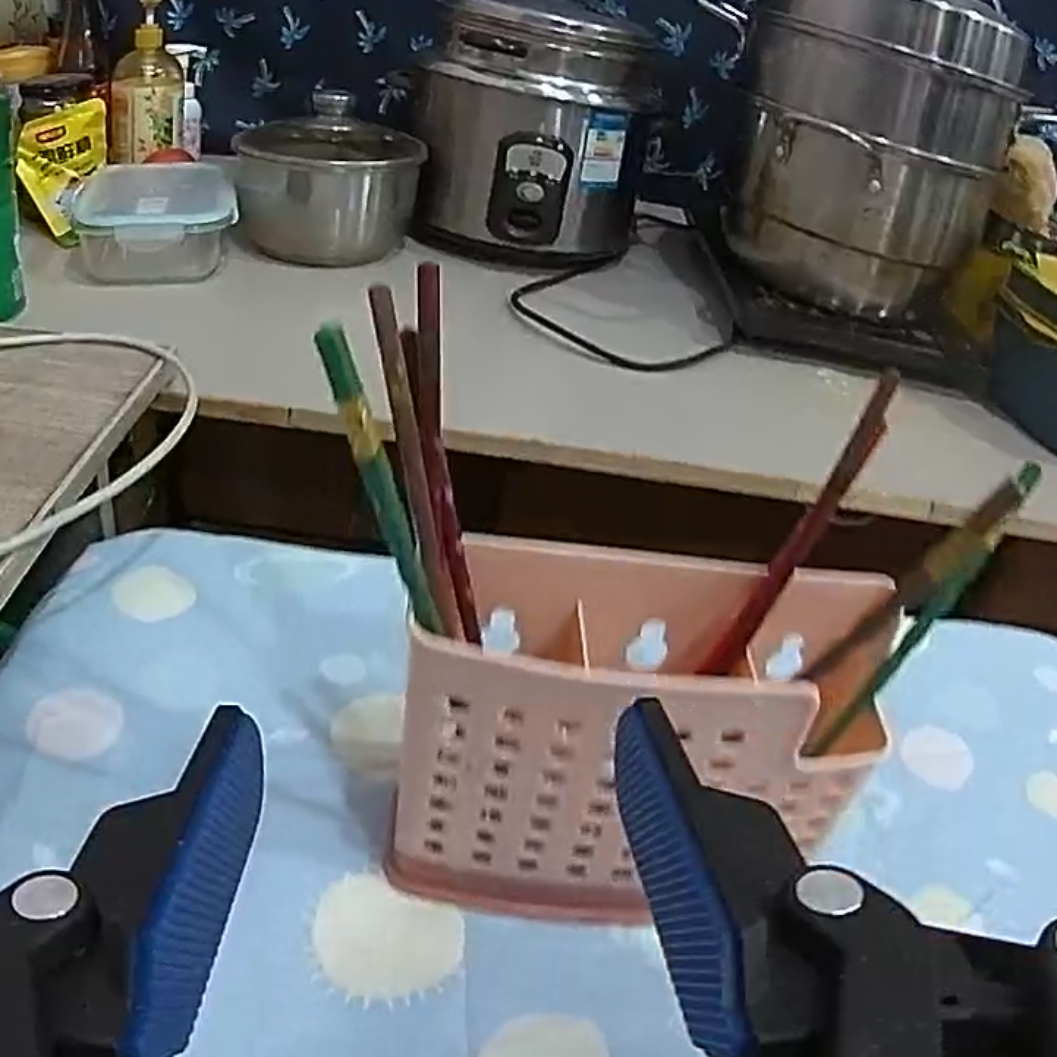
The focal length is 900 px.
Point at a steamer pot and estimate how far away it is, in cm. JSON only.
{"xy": [873, 151], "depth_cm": 66.2}
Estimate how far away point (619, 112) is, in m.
0.79
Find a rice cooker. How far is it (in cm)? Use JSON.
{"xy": [535, 137], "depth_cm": 78.7}
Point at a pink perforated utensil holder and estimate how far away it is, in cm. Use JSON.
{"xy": [579, 782], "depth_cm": 30.1}
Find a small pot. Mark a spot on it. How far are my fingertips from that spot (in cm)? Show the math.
Where the fingertips would meet: pixel (433, 719), depth ≈ 13.1 cm
Small pot: pixel (330, 188), depth ≈ 78.2 cm
Forward = object depth - fingertip depth = 78.2 - 13.1 = 65.1 cm
Right of the fingertips ≈ -9.4 cm
Down from the fingertips ≈ -30.2 cm
Total distance = √(forward² + right² + down²) = √(65.1² + (-9.4)² + (-30.2)²) = 72.4 cm
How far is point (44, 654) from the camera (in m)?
0.44
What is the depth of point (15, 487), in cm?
45.3
